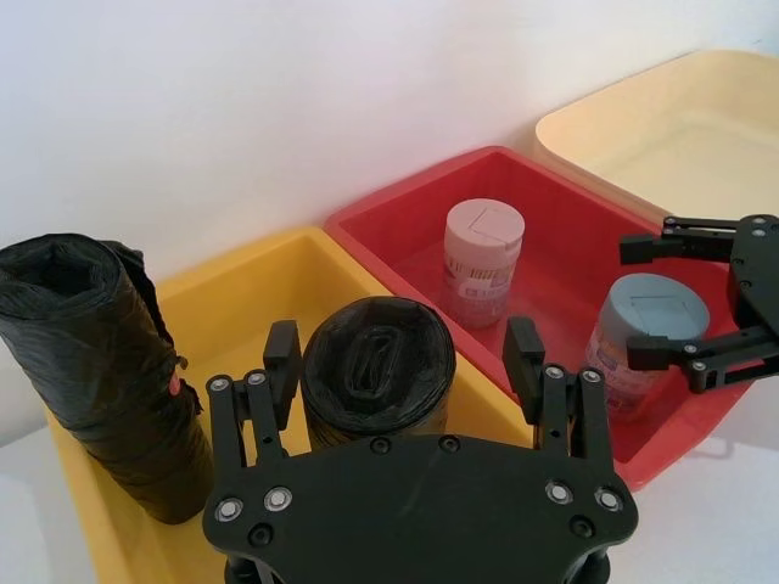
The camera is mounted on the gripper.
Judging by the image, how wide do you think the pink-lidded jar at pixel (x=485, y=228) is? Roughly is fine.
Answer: 2 inches.
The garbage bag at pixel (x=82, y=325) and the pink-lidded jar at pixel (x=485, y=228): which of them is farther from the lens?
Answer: The pink-lidded jar.
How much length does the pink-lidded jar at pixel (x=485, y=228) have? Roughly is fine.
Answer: 3 inches.
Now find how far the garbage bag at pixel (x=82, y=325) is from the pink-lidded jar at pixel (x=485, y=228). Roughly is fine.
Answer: 9 inches.
